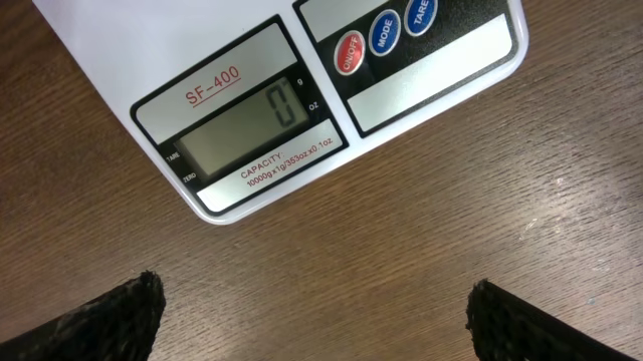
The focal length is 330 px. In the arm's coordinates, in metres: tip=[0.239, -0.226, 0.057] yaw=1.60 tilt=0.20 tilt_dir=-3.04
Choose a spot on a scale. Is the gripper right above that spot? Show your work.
Scale: pixel (257, 89)
Spot straight below the gripper: (322, 215)
Error right in the picture ≈ -0.024 m
Error up in the picture ≈ 0.060 m
Picture right, in the arm's axes = (cos(yaw), sin(yaw)) = (cos(1.60), sin(1.60)) = (-0.029, 1.000)
Picture up, in the arm's axes = (-sin(yaw), cos(yaw)) = (-1.000, -0.029)
Move = error right × picture right + error up × picture up = -0.024 × (-0.029, 1.000) + 0.060 × (-1.000, -0.029) = (-0.059, -0.026) m
Goal = tip + move = (0.239, -0.226) + (-0.059, -0.026) = (0.180, -0.252) m
Distance to move = √((-0.059)² + (-0.026)²) = 0.064 m
Lined up (within 0.02 m)? 0.064 ≥ 0.02, so no
